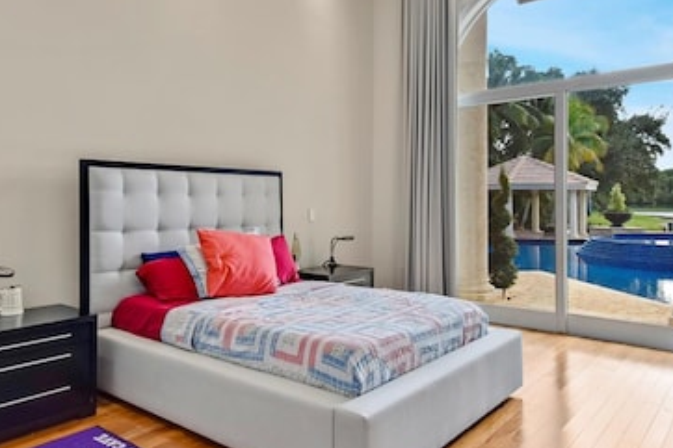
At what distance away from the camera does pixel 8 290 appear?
2960mm

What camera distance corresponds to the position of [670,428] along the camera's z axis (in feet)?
9.83

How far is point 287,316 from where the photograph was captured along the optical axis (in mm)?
2963

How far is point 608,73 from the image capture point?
4.64m

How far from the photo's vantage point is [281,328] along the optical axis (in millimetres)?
2691

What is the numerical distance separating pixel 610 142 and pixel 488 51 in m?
1.46

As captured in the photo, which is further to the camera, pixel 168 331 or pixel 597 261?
pixel 597 261

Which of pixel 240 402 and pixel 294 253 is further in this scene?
pixel 294 253

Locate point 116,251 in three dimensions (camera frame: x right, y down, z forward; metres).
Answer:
(-1.41, 0.17, 3.47)

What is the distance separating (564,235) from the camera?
194 inches

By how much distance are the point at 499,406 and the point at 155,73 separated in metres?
3.09

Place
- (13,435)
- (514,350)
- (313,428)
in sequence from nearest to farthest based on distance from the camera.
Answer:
(313,428) < (13,435) < (514,350)

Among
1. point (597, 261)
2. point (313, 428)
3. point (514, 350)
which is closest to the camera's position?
point (313, 428)

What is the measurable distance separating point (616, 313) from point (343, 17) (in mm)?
3699

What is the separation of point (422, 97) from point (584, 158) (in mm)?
1590

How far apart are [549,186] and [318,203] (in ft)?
6.92

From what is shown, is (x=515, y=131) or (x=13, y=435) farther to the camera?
(x=515, y=131)

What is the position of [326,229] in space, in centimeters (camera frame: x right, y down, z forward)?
(-11, 4, 541)

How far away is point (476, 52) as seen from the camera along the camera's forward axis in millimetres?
5412

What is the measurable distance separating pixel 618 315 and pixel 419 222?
1864 millimetres

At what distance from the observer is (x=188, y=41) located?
3.99m

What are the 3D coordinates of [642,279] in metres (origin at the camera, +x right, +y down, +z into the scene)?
(2.49, 0.44, 4.66)

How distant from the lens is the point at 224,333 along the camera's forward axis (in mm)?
2813
